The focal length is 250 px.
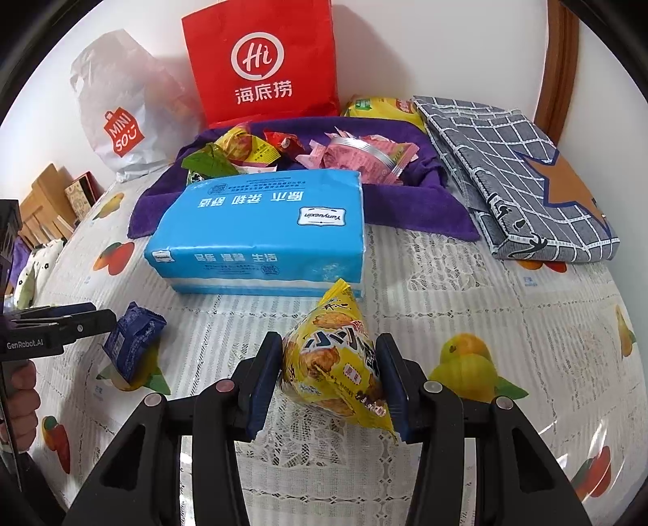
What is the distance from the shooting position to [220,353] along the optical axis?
0.504 ft

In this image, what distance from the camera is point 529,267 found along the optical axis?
181mm

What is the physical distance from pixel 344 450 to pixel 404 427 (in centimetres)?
6.8

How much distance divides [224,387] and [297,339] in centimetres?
3.6

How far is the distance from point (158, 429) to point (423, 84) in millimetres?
556

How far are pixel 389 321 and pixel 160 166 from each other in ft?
1.556

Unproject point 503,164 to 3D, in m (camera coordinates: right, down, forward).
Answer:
(0.236, -0.149, 0.251)

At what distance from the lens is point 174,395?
132mm

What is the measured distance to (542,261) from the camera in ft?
0.603

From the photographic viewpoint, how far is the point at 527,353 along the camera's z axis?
0.135 m

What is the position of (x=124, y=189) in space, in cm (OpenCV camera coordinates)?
(-38.9, -16.3, 33.6)

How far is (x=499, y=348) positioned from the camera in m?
0.141

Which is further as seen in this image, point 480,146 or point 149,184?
point 149,184

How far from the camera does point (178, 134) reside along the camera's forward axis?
0.328 metres

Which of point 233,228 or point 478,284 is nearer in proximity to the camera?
point 233,228

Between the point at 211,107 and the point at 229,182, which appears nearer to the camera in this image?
the point at 229,182

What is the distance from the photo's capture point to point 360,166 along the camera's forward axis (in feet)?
0.666

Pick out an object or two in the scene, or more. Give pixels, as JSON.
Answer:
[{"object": "white MINISO bag", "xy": [122, 121]}]
